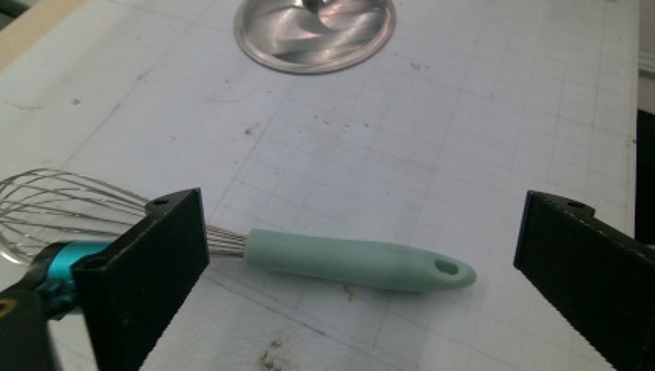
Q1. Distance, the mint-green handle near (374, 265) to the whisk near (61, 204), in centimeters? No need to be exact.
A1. They're about 22 centimeters apart.

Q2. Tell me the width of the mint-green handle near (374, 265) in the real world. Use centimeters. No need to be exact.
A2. Best guess: 2 centimeters.

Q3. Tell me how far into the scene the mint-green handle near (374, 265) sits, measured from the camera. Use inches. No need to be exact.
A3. It's 7 inches away.

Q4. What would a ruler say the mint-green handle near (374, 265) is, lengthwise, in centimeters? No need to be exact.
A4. 12 centimeters end to end.

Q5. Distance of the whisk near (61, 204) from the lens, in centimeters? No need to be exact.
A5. Roughly 23 centimeters from the viewpoint.

